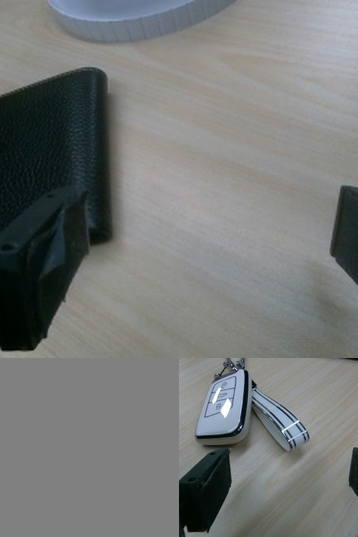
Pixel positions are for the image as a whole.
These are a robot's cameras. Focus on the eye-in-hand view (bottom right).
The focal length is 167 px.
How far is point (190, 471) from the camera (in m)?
0.07
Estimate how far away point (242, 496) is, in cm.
11.5
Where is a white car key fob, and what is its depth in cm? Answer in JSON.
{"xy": [224, 407], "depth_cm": 12.3}
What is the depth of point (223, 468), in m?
0.08
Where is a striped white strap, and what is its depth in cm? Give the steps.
Location: (281, 420)
Edge pixels: (265, 426), (286, 408)
Apparent span = √((286 − 265)² + (426 − 408)²) = 28 px
True span ≈ 2.2 cm
Distance from the camera = focal length × true span ÷ apparent span = 167 × 2.2 ÷ 28 = 13.1 cm
